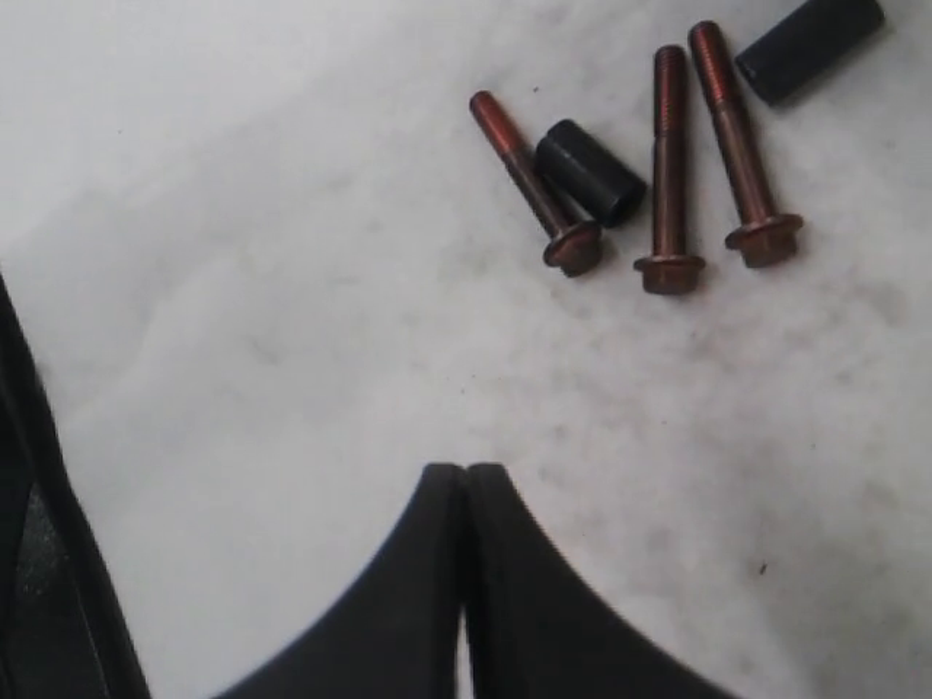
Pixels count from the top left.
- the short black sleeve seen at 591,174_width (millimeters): 17
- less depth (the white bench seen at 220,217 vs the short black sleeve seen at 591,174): short black sleeve
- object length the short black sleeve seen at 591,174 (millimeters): 36
